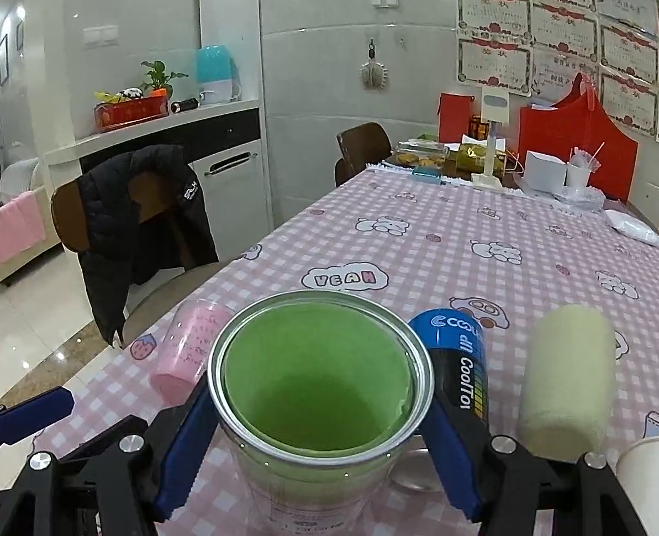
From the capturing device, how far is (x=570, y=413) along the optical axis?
14.6cm

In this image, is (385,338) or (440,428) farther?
(385,338)

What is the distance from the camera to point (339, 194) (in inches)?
25.02

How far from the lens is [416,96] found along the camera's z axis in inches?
44.52

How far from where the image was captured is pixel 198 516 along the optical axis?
0.510 feet

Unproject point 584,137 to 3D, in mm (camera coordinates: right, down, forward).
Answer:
(772, -407, 763)

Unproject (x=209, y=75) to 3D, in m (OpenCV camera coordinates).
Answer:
(-0.512, -0.852, 1.257)

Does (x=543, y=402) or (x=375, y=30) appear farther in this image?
(x=375, y=30)

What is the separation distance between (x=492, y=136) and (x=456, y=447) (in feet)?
2.508

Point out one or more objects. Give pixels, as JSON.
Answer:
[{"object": "green cup", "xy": [317, 400]}]

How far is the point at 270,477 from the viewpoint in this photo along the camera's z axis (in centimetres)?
8.7

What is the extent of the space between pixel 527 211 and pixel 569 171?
0.286 meters

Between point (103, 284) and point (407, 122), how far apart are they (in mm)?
1155

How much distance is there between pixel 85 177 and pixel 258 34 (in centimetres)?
100.2

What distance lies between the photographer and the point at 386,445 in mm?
84

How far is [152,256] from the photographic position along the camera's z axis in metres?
0.984

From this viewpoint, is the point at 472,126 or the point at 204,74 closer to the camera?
the point at 472,126

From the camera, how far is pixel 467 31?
0.922 metres
